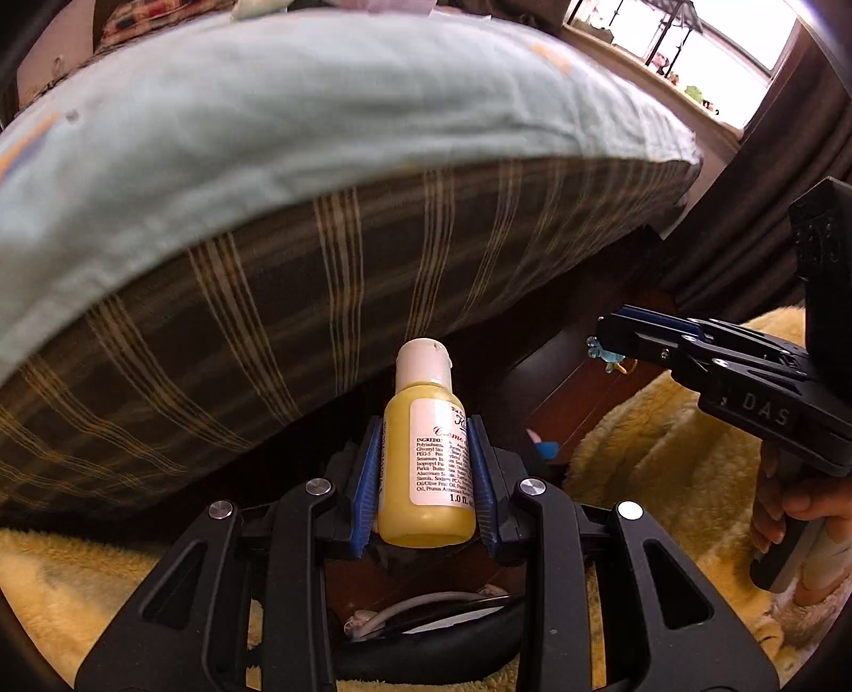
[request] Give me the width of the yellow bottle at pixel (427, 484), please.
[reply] To fit around the yellow bottle at pixel (427, 484), the fingers should spread 2.5 cm.
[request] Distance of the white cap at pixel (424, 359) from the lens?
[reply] The depth at the white cap at pixel (424, 359) is 12.8 cm.
